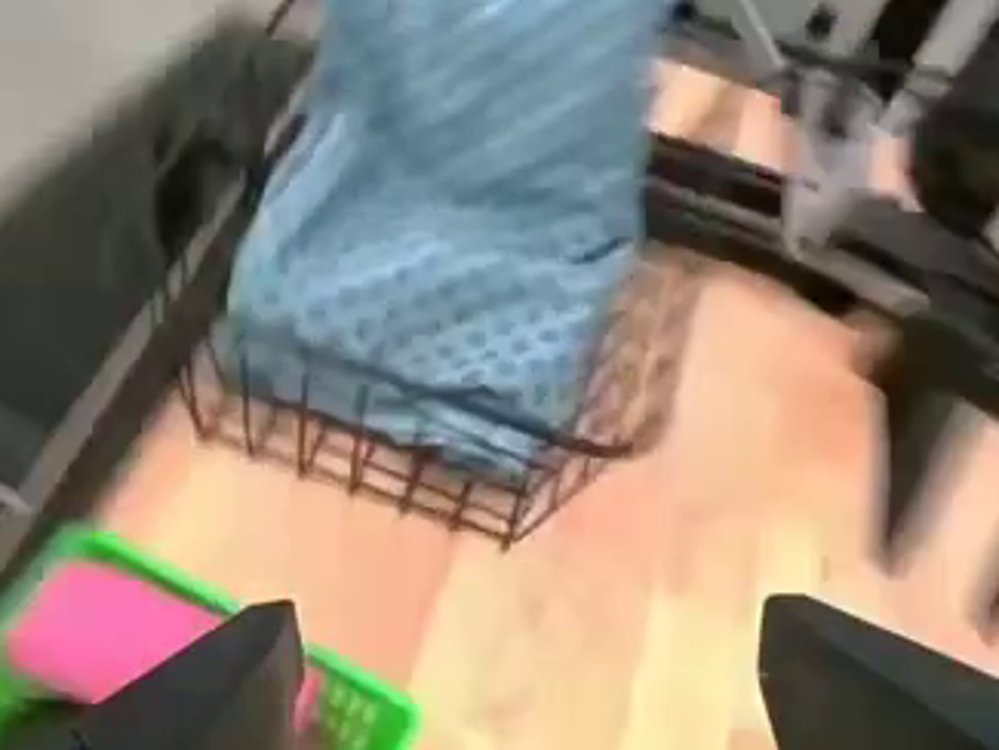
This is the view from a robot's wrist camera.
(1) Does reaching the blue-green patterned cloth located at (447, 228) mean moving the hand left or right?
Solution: Left.
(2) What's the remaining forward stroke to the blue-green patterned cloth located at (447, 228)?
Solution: 401 millimeters.
